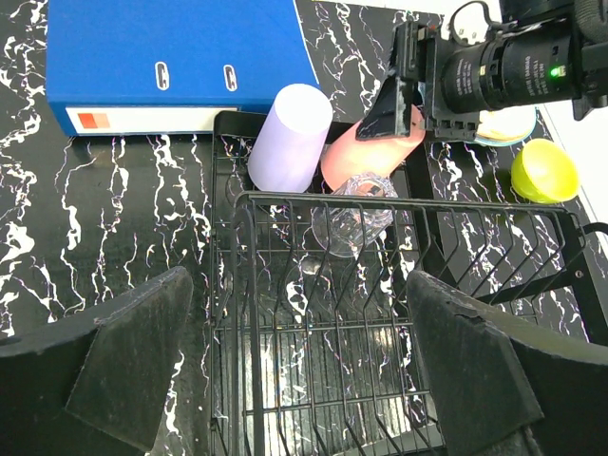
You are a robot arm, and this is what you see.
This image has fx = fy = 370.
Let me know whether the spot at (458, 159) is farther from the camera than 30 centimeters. Yes.
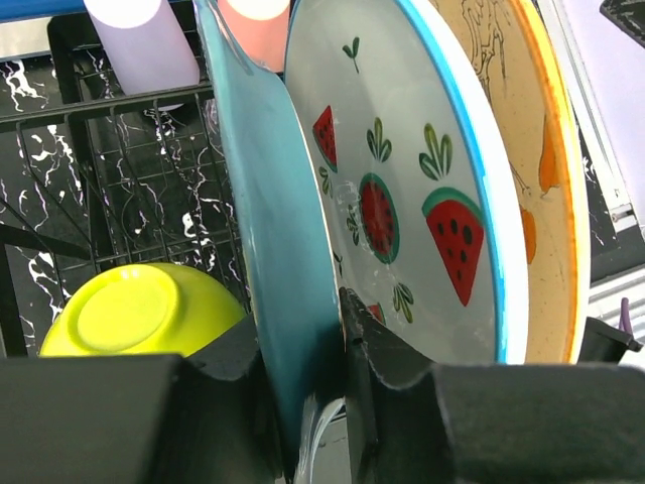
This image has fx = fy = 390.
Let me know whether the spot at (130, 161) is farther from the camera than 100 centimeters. No.
